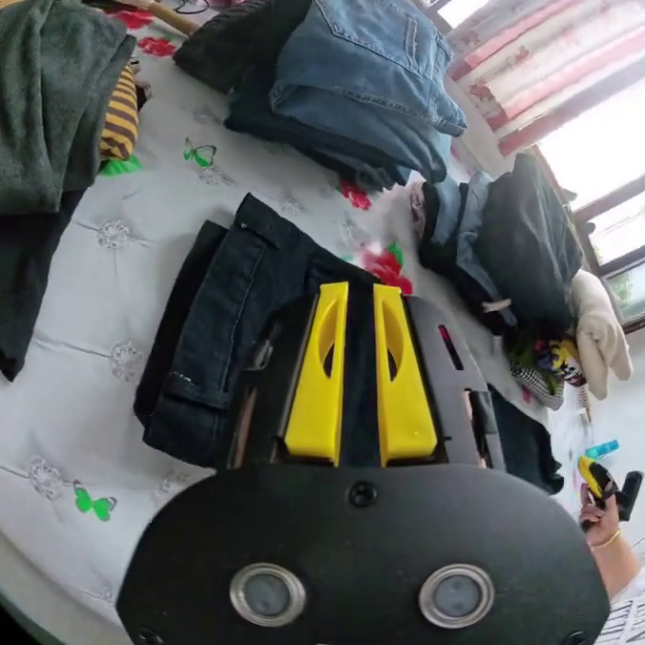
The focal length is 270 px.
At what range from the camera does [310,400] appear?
77mm

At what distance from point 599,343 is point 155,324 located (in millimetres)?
860

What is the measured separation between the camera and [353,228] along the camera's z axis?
0.44 m

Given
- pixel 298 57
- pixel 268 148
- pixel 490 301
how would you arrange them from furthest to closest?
pixel 490 301 > pixel 268 148 > pixel 298 57

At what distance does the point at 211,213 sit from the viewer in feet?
0.97

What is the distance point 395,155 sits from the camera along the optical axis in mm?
352

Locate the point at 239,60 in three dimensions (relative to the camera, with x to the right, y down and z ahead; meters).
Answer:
(-0.153, -0.389, 0.279)

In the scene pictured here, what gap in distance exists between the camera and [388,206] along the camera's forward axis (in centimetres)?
53.7

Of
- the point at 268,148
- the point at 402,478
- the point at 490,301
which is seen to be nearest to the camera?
the point at 402,478

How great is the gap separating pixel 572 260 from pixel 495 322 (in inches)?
11.02

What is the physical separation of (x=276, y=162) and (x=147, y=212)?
0.22 m

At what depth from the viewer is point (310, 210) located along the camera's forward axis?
0.40 metres

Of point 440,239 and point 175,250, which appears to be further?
point 440,239

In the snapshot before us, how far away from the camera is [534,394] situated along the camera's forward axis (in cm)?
71.2

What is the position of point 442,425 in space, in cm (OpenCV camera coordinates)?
(3.1, 2.9, 6.6)

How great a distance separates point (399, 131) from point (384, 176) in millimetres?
166

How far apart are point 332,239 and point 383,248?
121 millimetres

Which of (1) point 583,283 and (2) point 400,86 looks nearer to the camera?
(2) point 400,86

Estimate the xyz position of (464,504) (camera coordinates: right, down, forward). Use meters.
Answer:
(0.028, 0.040, 0.045)

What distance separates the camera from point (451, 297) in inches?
22.58

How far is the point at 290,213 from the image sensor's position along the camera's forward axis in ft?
1.22

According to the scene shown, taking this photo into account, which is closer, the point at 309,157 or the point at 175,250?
the point at 175,250

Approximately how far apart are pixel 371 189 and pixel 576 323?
0.63 meters
